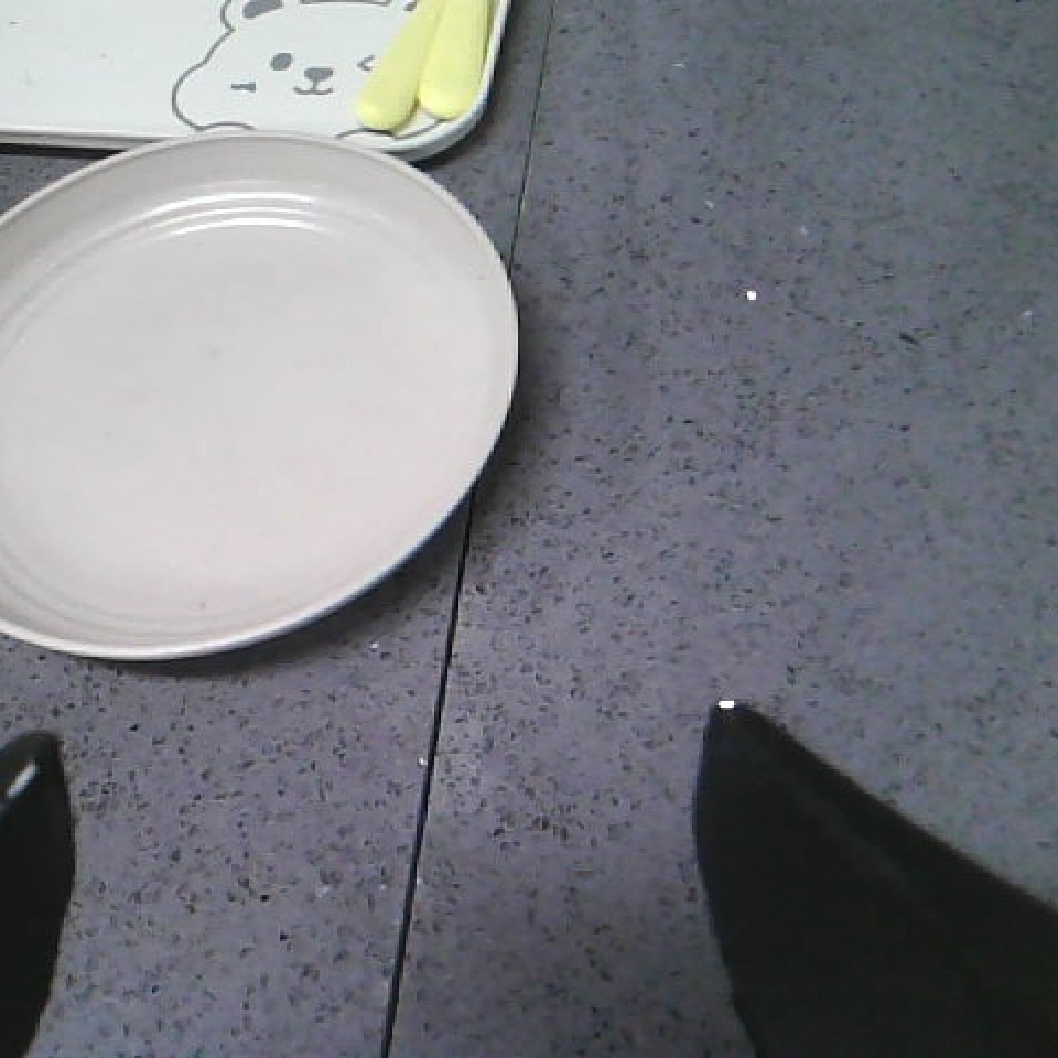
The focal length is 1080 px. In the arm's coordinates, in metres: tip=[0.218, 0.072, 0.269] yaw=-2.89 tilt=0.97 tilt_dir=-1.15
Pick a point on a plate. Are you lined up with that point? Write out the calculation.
Plate: pixel (201, 386)
Where the gripper would land if it went straight down: (560, 1017)
Gap right in the picture ≈ -0.092 m
Gap up in the picture ≈ 0.189 m
Picture right, in the arm's axes = (cos(yaw), sin(yaw)) = (cos(-2.89), sin(-2.89)) = (-0.969, -0.249)
Picture up, in the arm's axes = (-sin(yaw), cos(yaw)) = (0.249, -0.969)
Move = gap right × picture right + gap up × picture up = -0.092 × (-0.969, -0.249) + 0.189 × (0.249, -0.969) = (0.136, -0.160) m
Goal = tip + move = (0.218, 0.072) + (0.136, -0.160) = (0.354, -0.088) m
Distance to move = √(0.136² + (-0.160)²) = 0.210 m
Lined up (within 0.02 m)? 0.210 ≥ 0.02, so no
